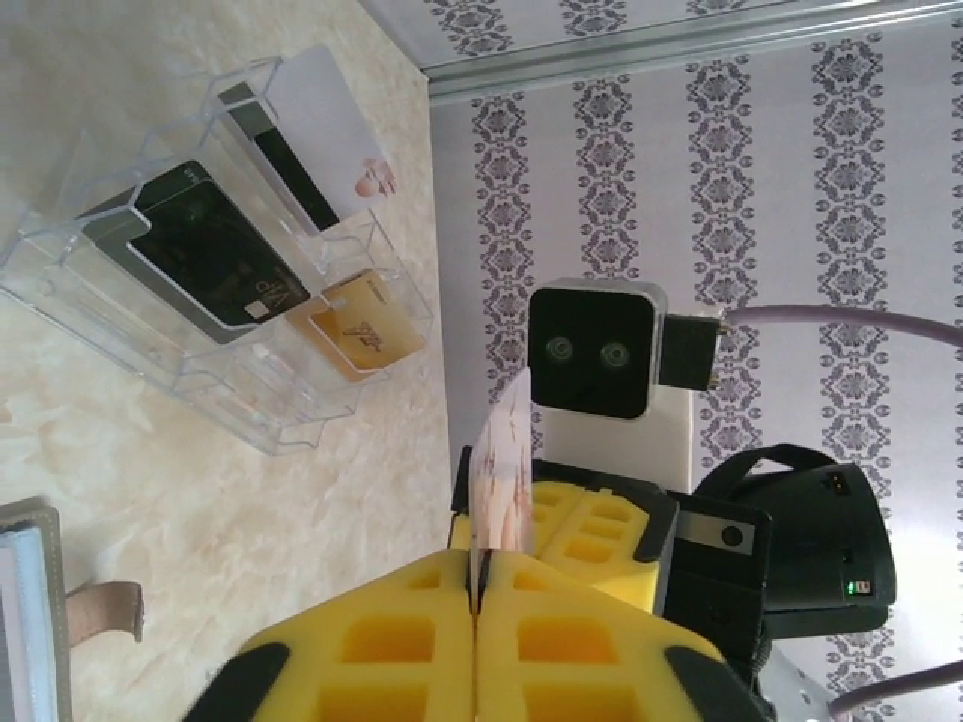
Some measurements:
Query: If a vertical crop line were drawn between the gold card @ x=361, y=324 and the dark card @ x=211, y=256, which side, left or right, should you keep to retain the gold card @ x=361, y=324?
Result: Right.
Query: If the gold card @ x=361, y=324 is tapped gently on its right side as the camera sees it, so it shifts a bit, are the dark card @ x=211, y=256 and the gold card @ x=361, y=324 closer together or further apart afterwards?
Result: Closer together.
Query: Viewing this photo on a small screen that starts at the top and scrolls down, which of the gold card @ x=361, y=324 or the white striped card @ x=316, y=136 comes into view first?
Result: The white striped card.
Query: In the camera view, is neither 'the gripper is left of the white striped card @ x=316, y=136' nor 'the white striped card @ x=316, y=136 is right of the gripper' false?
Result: No.
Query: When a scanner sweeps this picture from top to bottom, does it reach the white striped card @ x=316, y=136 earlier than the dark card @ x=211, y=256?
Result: Yes.
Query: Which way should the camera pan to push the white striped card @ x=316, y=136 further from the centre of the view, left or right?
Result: Right.
